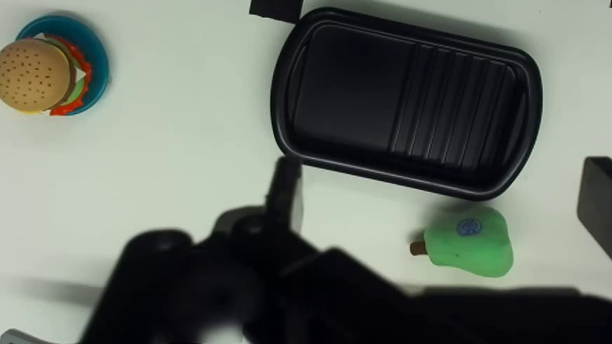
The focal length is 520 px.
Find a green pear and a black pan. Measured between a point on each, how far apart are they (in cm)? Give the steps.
Green pear: pixel (474, 247), depth ≈ 48.9 cm
Black pan: pixel (351, 85), depth ≈ 52.5 cm
Gap across the image ≈ 19.4 cm
Depth gap = 52.5 − 48.9 = 3.6 cm
Distance = √(gap across the image² + depth gap²) = √(19.4² + 3.6²) = 19.7 cm
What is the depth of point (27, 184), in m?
0.552
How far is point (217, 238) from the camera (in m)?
0.118
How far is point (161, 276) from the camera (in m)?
0.097
